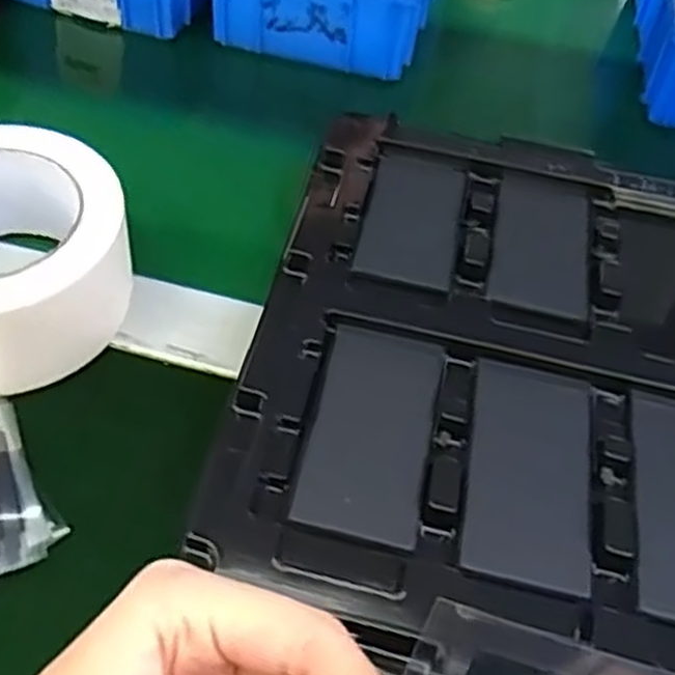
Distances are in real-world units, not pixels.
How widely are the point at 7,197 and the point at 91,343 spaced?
0.333 feet

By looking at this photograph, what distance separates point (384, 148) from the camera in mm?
427

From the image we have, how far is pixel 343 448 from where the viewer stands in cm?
30.9

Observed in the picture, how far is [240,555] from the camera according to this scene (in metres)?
0.273

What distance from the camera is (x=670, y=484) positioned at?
0.313 metres

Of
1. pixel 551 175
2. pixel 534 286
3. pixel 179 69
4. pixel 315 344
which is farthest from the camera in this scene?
pixel 179 69

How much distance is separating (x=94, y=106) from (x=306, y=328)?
0.336 metres

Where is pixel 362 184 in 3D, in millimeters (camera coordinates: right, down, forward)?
(12, -75, 403)

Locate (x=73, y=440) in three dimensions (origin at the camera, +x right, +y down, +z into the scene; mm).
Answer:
(-108, 42, 338)

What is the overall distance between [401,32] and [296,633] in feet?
1.273

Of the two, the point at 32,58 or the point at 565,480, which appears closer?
the point at 565,480

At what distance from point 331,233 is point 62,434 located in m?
0.146

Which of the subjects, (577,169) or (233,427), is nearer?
(233,427)

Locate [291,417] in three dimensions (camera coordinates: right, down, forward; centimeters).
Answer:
(-1.7, 2.9, 30.9)

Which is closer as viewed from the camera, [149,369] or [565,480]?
[565,480]

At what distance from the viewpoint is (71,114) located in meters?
0.588

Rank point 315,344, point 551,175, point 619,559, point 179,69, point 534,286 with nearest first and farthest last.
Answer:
point 619,559 → point 315,344 → point 534,286 → point 551,175 → point 179,69

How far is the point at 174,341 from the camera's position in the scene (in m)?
0.370

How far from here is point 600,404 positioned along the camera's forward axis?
0.333m

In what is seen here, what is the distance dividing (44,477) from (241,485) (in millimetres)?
87

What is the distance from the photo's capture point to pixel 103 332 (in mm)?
357

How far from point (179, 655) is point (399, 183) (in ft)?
0.883

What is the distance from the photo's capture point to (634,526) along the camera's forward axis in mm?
295
